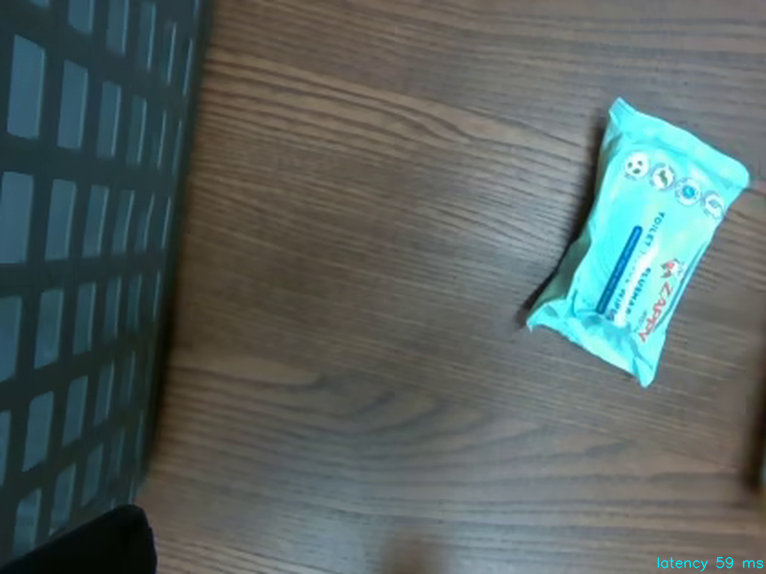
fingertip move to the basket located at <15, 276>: 0.132 m to the left, then 0.009 m up, then 0.095 m forward.
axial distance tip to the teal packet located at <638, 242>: 0.222 m.
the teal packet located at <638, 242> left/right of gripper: Right.
